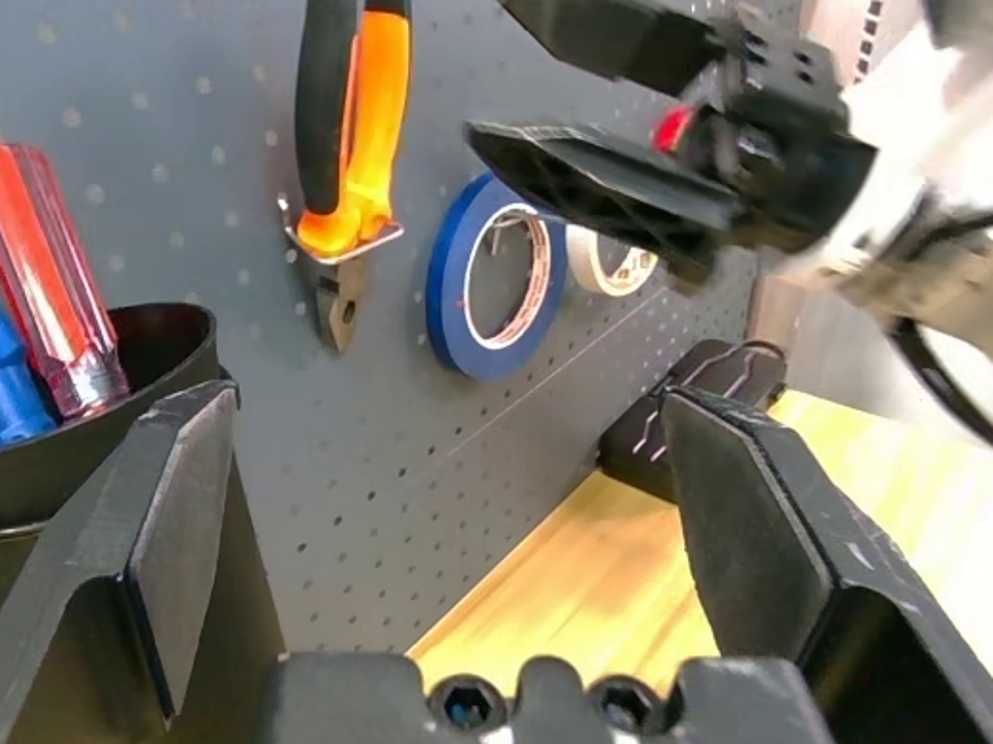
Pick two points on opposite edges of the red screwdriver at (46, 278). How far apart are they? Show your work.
Real size ≈ 2.2 cm
Opposite edges: (7, 294), (87, 263)
Size in the image = √((87 − 7)² + (294 − 263)²) = 86 px
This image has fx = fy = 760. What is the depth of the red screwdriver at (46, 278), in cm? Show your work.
Distance = focal length × real size ÷ size in the image = 760 × 2.2 ÷ 86 = 19.4 cm
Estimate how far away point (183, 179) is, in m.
0.269
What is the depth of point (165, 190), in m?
0.265
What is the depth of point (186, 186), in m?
0.271
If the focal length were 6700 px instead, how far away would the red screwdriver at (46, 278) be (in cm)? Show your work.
Distance = focal length × real size ÷ size in the image = 6700 × 2.2 ÷ 86 = 171.4 cm
